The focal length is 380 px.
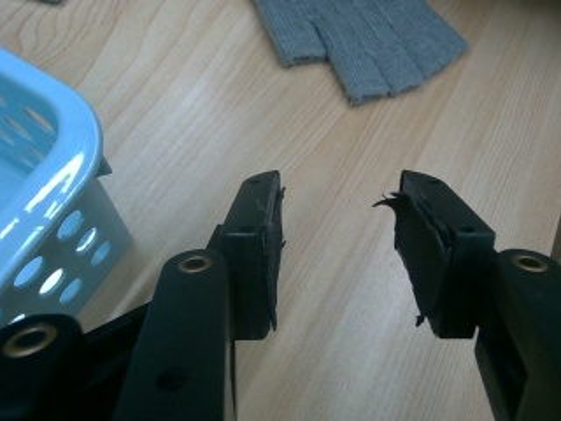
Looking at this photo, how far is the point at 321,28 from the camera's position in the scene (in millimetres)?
213

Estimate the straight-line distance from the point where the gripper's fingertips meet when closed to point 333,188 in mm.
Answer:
78

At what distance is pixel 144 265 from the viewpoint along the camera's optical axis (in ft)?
0.526

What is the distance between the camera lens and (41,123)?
105mm

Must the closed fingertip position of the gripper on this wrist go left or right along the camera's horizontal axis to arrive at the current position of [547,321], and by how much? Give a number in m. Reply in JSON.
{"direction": "right", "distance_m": 0.027}

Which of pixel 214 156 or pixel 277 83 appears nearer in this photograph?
pixel 214 156

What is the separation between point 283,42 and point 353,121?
0.058 meters

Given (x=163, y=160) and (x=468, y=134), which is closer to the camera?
(x=163, y=160)

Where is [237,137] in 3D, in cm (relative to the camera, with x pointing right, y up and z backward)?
(-2.1, 3.5, -18.8)

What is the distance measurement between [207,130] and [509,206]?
0.526ft

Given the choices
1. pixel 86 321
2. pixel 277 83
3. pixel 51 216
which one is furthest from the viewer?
pixel 277 83

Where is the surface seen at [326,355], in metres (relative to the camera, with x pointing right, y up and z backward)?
(0.019, -0.059, -0.155)

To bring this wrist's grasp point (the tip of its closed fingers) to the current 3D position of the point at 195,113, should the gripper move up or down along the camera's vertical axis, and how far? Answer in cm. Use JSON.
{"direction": "up", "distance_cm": 4.3}

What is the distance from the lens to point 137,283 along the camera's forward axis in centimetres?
15.7

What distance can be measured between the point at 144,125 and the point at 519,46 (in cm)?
24.0

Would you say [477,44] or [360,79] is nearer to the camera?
[360,79]

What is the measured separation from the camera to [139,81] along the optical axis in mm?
194

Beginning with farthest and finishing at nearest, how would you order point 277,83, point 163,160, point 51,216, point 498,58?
1. point 498,58
2. point 277,83
3. point 163,160
4. point 51,216

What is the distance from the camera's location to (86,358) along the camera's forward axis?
65mm

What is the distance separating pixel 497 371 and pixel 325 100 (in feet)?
0.535

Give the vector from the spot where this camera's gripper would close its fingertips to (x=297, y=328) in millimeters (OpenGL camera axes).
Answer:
(-8, -54, -51)

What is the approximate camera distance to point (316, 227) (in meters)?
0.175

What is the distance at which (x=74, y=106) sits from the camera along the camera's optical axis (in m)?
0.090

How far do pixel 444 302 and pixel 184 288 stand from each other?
0.176 ft

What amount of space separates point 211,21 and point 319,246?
140 mm

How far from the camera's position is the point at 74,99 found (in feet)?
0.296

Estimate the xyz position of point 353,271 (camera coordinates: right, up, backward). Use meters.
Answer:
(0.033, -0.027, -0.169)
